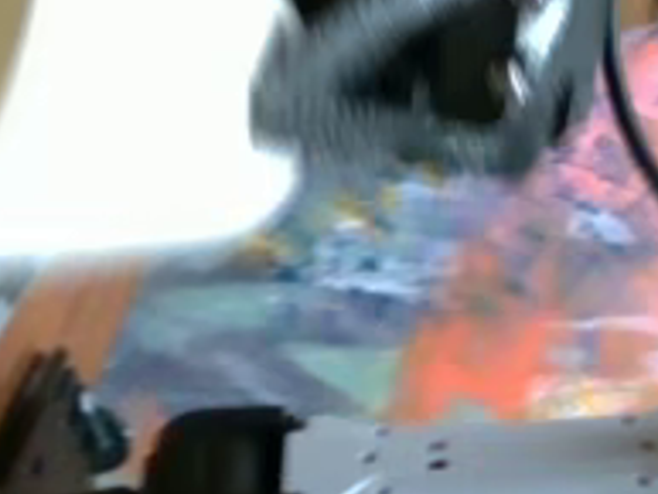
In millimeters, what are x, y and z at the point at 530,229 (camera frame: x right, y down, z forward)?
(186, -16, 1017)

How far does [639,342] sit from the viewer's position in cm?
106.0

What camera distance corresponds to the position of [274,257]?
1062 mm

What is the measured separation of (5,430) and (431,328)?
1.827 ft

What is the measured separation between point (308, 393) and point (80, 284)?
0.447m

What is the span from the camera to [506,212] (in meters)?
1.014

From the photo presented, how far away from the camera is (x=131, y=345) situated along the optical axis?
3.701 feet

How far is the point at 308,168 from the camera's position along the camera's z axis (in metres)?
0.195

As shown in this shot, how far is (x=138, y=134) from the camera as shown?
0.502ft

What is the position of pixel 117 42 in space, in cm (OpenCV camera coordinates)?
(-2.7, -2.6, 14.4)

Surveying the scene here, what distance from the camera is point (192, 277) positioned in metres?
1.081

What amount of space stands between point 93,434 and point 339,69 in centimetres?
51.3

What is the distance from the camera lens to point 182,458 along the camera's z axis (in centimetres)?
49.0

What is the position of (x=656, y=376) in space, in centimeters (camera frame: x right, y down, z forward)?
(32.1, 12.7, 107.4)

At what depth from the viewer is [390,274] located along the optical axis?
1.057 m

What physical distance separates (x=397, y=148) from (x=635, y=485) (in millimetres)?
293
